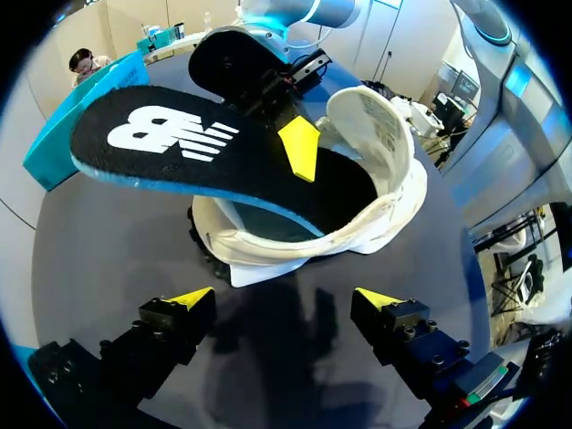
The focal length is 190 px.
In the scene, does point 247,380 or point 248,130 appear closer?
point 248,130

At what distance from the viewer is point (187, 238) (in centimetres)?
20.1

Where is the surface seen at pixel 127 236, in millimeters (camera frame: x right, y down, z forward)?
(-210, 28, 190)

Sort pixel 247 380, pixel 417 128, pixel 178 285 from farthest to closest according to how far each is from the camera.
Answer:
pixel 417 128
pixel 178 285
pixel 247 380

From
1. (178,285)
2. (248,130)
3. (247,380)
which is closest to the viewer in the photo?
(248,130)

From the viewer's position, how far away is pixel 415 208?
19.4 centimetres

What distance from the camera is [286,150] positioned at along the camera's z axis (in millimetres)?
116

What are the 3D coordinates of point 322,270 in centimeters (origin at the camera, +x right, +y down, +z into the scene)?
(3.9, 6.0, 20.0)

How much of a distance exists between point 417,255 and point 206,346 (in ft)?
0.920

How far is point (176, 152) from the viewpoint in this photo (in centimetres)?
6.3

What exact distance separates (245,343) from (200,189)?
0.540 feet

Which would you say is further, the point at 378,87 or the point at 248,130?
the point at 378,87

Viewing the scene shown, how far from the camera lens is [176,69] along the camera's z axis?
1.397ft

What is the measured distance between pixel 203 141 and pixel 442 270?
1.055 ft

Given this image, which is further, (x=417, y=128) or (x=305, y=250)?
(x=417, y=128)

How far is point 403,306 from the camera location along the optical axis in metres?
0.070

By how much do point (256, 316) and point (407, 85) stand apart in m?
2.823

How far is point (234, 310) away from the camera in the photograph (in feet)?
0.565

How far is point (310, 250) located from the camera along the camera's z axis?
119 mm

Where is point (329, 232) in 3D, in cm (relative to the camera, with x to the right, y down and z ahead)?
(2.8, 1.1, 12.1)

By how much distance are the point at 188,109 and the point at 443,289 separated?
340 millimetres

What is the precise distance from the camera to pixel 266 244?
0.120 metres

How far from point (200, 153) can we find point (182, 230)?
0.166m
